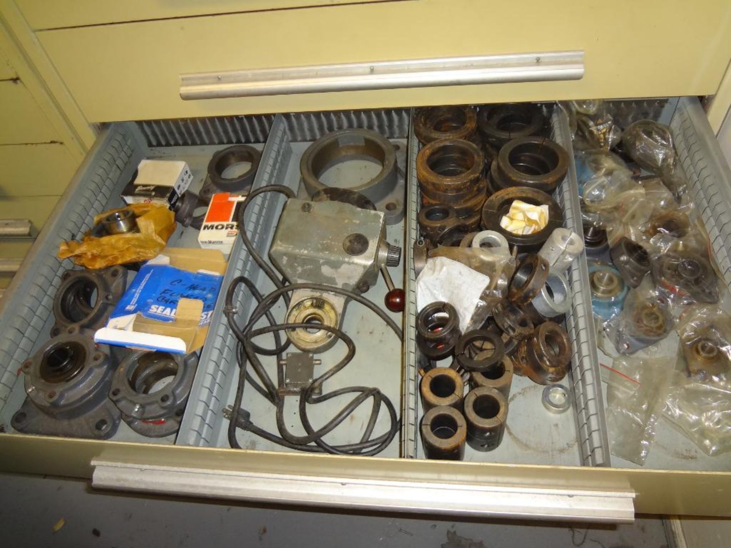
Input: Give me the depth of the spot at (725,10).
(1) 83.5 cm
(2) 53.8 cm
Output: (1) 83.5 cm
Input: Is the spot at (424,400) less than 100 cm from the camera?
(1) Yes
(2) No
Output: (1) Yes
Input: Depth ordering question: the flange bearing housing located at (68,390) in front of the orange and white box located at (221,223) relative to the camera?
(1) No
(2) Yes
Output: (2) Yes
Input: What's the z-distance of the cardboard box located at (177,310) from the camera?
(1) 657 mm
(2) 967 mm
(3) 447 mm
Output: (2) 967 mm
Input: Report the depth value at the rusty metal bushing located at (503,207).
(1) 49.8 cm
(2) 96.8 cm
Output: (2) 96.8 cm
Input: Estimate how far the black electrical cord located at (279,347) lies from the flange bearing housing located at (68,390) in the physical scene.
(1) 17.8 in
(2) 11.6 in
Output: (2) 11.6 in
